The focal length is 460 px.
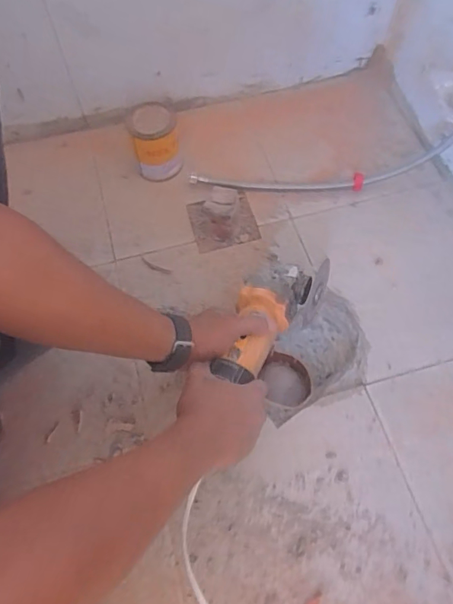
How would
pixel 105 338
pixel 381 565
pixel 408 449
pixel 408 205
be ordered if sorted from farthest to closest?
pixel 408 205
pixel 408 449
pixel 381 565
pixel 105 338

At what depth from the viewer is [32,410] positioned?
62.4 cm

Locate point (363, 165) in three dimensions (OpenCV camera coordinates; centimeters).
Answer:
(24.7, -24.7, 82.8)

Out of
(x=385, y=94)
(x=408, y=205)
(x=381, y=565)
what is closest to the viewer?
(x=381, y=565)

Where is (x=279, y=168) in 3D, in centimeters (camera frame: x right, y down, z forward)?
(9.6, -24.2, 82.9)

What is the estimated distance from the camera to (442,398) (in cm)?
62.5

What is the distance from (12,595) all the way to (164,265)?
1.732 ft

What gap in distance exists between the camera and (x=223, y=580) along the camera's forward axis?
1.748 ft

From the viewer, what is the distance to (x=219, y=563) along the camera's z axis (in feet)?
1.77

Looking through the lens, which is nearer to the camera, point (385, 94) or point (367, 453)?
point (367, 453)

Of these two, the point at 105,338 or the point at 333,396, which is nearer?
the point at 105,338

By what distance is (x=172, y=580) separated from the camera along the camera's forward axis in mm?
530

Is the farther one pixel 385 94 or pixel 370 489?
pixel 385 94

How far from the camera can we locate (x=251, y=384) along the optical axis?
20.54 inches

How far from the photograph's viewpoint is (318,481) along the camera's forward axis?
0.58 m

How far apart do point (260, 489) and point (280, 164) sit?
55.3cm

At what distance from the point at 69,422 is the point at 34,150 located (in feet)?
1.72

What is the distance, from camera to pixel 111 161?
82.7cm

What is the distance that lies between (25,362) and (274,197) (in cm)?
47.4

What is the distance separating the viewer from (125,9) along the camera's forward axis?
709 mm

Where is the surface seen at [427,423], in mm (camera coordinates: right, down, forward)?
(267, 162, 610)

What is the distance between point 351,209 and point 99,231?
16.80 inches

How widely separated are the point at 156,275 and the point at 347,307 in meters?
0.30
